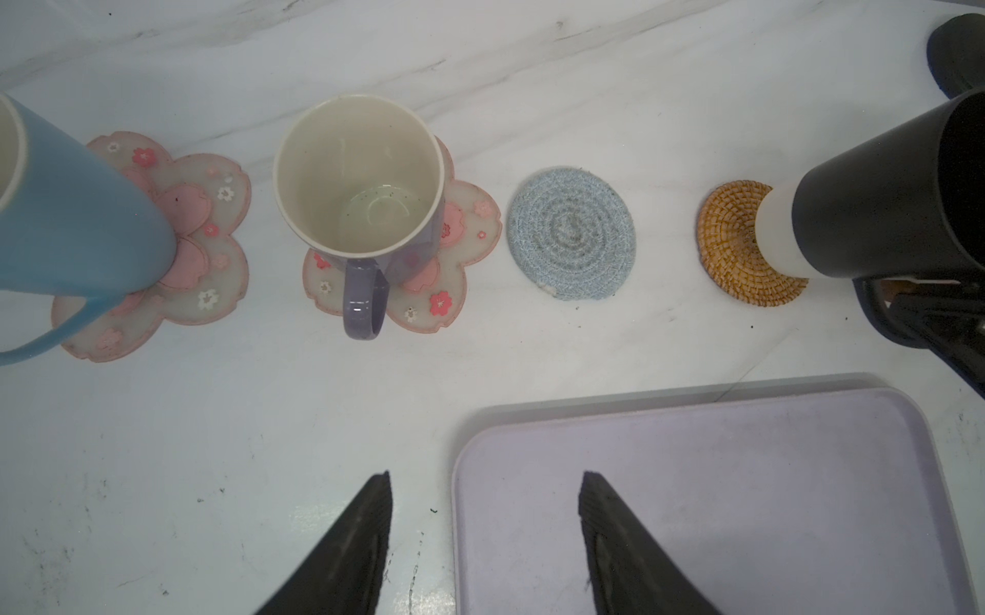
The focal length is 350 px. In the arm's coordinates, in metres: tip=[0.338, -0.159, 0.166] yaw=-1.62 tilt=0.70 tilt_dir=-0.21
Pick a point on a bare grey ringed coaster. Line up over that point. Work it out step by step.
Bare grey ringed coaster: at (571, 232)
Going straight down, the gripper lands at: (459, 425)
Error right in the picture ~ 0.087 m
Error up in the picture ~ 0.138 m
Picture right, in the arm's axes = (cos(yaw), sin(yaw)) = (cos(-1.62), sin(-1.62)) = (-0.049, -0.999)
Picture up, in the arm's axes = (-sin(yaw), cos(yaw)) = (0.999, -0.049)
Move = error right * picture right + error up * picture up = 0.087 * (-0.049, -0.999) + 0.138 * (0.999, -0.049) = (0.134, -0.094) m
New position = tip + move = (0.338, -0.159) + (0.134, -0.094) = (0.472, -0.253) m
Distance to move = sqrt(0.134**2 + (-0.094)**2) = 0.164 m
Already lined up (within 0.02 m)? 0.164 >= 0.02, so no
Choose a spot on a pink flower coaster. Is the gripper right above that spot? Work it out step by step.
Pink flower coaster: at (212, 212)
Going straight down, the gripper lands at: (459, 425)
Error right in the picture ~ -0.183 m
Error up in the picture ~ 0.142 m
Picture right, in the arm's axes = (cos(yaw), sin(yaw)) = (cos(-1.62), sin(-1.62)) = (-0.049, -0.999)
Picture up, in the arm's axes = (-sin(yaw), cos(yaw)) = (0.999, -0.049)
Move = error right * picture right + error up * picture up = -0.183 * (-0.049, -0.999) + 0.142 * (0.999, -0.049) = (0.151, 0.176) m
New position = tip + move = (0.338, -0.159) + (0.151, 0.176) = (0.489, 0.017) m
Distance to move = sqrt(0.151**2 + 0.176**2) = 0.232 m
Lined up (within 0.02 m)? 0.232 >= 0.02, so no
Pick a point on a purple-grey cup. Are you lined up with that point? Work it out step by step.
Purple-grey cup: at (362, 181)
Going straight down, the gripper lands at: (459, 425)
Error right in the picture ~ -0.074 m
Error up in the picture ~ 0.163 m
Picture right, in the arm's axes = (cos(yaw), sin(yaw)) = (cos(-1.62), sin(-1.62)) = (-0.049, -0.999)
Picture up, in the arm's axes = (-sin(yaw), cos(yaw)) = (0.999, -0.049)
Move = error right * picture right + error up * picture up = -0.074 * (-0.049, -0.999) + 0.163 * (0.999, -0.049) = (0.166, 0.066) m
New position = tip + move = (0.338, -0.159) + (0.166, 0.066) = (0.504, -0.093) m
Distance to move = sqrt(0.166**2 + 0.066**2) = 0.179 m
Lined up (within 0.02 m)? 0.179 >= 0.02, so no
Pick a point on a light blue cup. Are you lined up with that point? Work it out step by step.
Light blue cup: at (81, 212)
Going straight down, the gripper lands at: (459, 425)
Error right in the picture ~ -0.192 m
Error up in the picture ~ 0.105 m
Picture right, in the arm's axes = (cos(yaw), sin(yaw)) = (cos(-1.62), sin(-1.62)) = (-0.049, -0.999)
Picture up, in the arm's axes = (-sin(yaw), cos(yaw)) = (0.999, -0.049)
Move = error right * picture right + error up * picture up = -0.192 * (-0.049, -0.999) + 0.105 * (0.999, -0.049) = (0.114, 0.187) m
New position = tip + move = (0.338, -0.159) + (0.114, 0.187) = (0.452, 0.028) m
Distance to move = sqrt(0.114**2 + 0.187**2) = 0.219 m
Lined up (within 0.02 m)? 0.219 >= 0.02, so no
